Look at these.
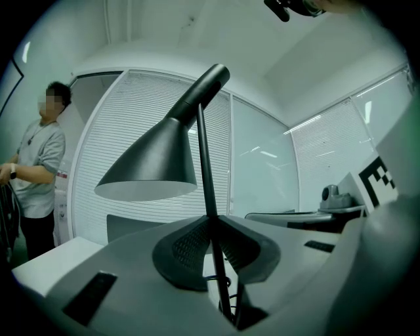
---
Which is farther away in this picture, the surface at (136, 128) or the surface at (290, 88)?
the surface at (290, 88)

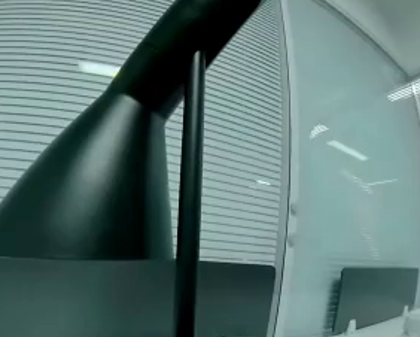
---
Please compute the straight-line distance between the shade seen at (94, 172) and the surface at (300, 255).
677 mm

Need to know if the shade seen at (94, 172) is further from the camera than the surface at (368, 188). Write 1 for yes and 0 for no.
0

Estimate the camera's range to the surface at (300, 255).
629 mm

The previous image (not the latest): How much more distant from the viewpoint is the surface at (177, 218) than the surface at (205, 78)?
452 mm

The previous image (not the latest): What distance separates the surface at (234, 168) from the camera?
824 mm

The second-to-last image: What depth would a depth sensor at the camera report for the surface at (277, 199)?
966 mm

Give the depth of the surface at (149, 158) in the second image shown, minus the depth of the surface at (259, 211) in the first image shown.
-725 mm

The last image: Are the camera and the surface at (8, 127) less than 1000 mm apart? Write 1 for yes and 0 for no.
1

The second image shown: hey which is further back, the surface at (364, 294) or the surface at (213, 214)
the surface at (364, 294)

